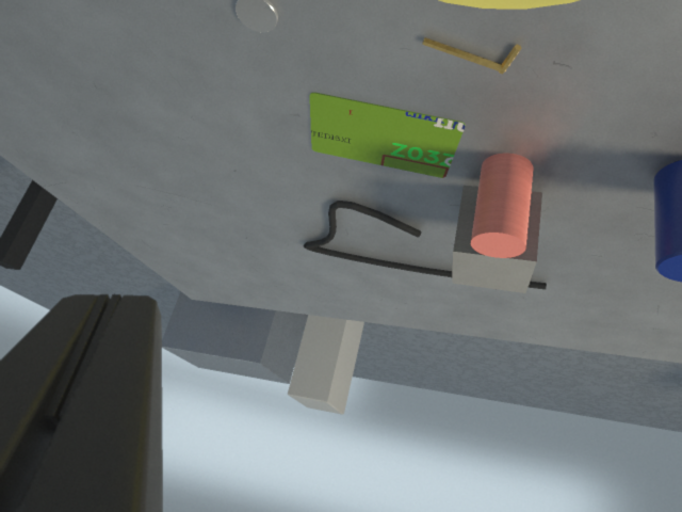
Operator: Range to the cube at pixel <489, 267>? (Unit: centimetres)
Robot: 32.0 cm
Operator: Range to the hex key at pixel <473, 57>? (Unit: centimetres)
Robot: 23.7 cm
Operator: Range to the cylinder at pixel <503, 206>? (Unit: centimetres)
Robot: 28.0 cm
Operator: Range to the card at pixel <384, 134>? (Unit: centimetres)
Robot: 30.4 cm
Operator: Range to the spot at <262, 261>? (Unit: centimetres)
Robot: 52.9 cm
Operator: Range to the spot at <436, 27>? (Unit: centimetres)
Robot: 23.0 cm
